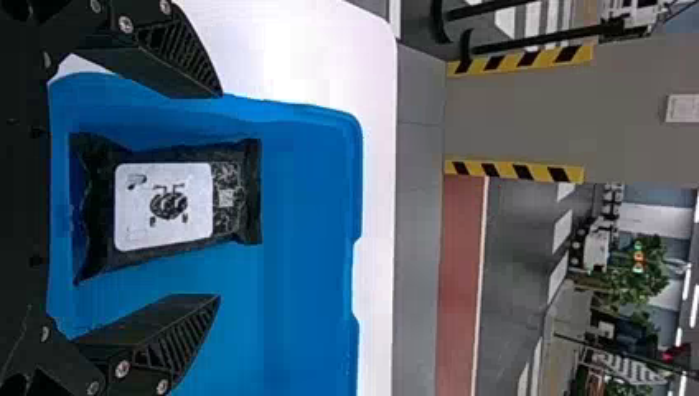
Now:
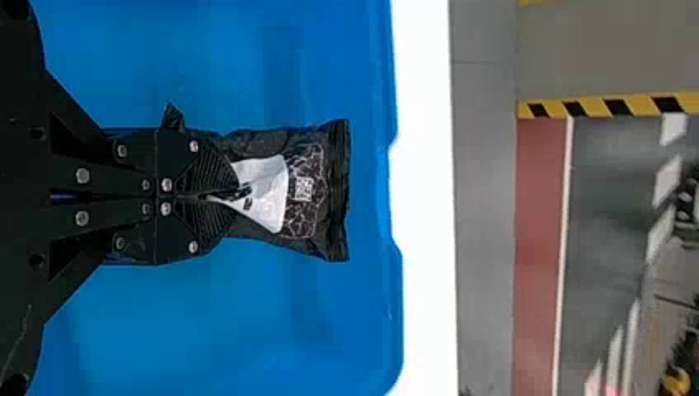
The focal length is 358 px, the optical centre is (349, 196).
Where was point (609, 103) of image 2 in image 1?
[516, 168]
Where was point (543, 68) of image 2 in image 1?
[465, 132]
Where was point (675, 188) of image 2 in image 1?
[568, 238]
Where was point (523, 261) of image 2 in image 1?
[445, 303]
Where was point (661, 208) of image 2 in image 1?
[559, 255]
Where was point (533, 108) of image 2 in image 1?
[456, 165]
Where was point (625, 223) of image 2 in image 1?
[531, 266]
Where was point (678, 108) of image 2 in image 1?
[566, 178]
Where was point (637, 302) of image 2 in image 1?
[540, 339]
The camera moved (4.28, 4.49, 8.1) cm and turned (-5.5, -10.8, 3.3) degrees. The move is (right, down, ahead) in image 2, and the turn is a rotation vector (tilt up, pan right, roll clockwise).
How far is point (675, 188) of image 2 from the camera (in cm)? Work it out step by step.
Same point in image 1: (568, 238)
Lens distortion: small
Without the rotation = (568, 238) rotated by (5.5, 10.8, -3.3) degrees = (674, 190)
Shift in y = 190 - 188 = 2 px, too small to triangulate
Estimated depth ≈ 648.5 cm
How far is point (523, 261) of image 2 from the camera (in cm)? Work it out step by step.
Same point in image 1: (445, 303)
Lens distortion: small
Without the rotation = (445, 303) rotated by (5.5, 10.8, -3.3) degrees = (524, 265)
Shift in y = 265 - 261 = 4 px, too small to triangulate
Estimated depth ≈ 246.3 cm
